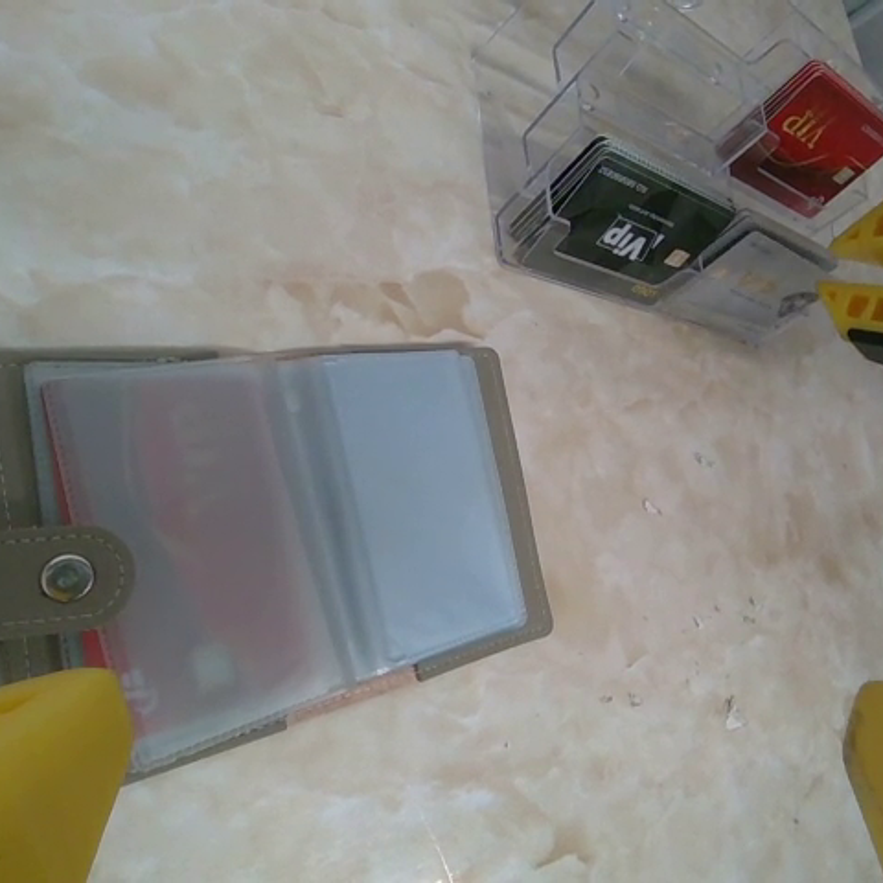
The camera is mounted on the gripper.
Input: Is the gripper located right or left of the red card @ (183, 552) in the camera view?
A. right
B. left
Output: A. right
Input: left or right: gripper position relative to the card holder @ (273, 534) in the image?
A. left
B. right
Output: B. right
